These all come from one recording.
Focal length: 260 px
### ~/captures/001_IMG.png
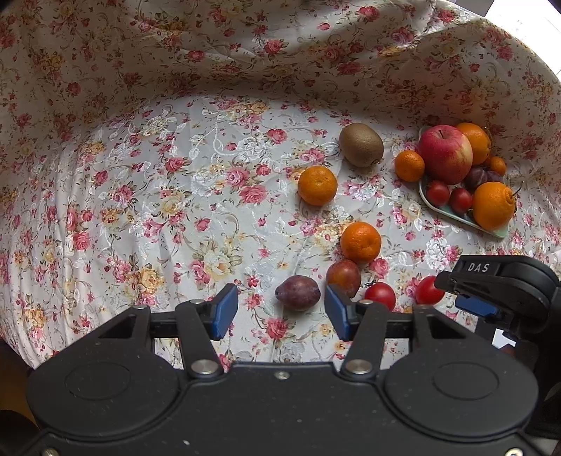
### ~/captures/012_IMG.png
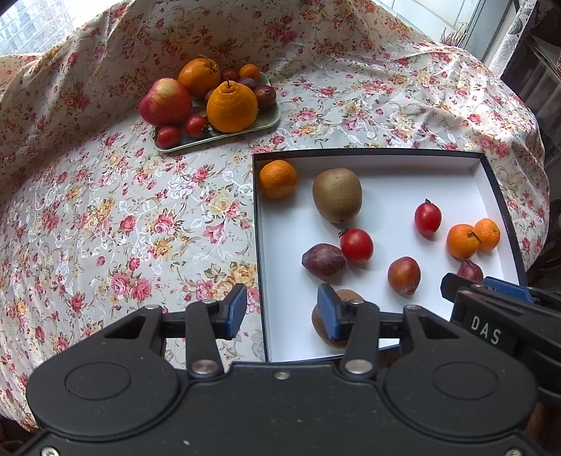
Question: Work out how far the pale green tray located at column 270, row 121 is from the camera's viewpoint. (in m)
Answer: 0.349 m

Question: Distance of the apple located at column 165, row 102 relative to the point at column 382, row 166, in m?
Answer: 0.295 m

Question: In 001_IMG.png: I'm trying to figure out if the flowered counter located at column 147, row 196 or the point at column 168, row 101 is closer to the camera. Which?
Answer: the flowered counter located at column 147, row 196

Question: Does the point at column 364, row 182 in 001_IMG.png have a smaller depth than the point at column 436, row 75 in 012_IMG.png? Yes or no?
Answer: yes

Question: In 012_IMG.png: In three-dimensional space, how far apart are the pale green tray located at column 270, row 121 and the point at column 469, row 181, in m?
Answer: 0.306 m

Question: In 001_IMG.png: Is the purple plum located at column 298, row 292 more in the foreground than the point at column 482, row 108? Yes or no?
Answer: yes

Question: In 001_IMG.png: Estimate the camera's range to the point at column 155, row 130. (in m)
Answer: 0.317 m

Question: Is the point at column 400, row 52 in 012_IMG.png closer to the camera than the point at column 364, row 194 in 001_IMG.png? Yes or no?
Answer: no

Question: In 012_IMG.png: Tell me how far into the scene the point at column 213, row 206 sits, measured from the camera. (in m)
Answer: 0.300 m

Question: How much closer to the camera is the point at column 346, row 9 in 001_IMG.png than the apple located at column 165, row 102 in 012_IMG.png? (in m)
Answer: 0.058 m

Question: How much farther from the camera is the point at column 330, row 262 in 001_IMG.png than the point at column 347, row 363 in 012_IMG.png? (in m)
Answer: 0.215 m

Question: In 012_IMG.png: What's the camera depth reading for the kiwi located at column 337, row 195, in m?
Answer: 0.255 m

